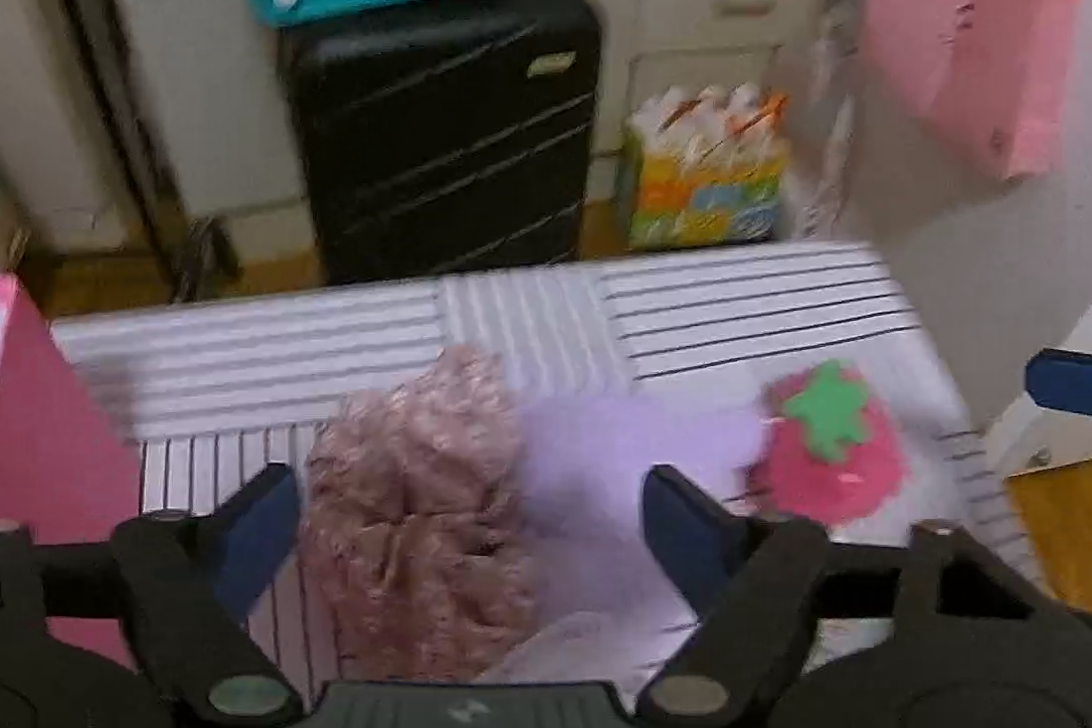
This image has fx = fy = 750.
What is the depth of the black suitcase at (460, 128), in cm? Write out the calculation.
Physical size: about 34.0 cm
Edge pixels: (303, 164), (596, 98)
Apparent size = sqrt((596 - 303)^2 + (164 - 98)^2) = 300 px
Distance from the camera = focal length * physical size / apparent size = 750 * 34.0 / 300 = 85.0 cm
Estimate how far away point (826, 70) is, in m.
1.006
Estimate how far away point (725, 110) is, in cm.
111.7
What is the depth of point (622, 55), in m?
1.063
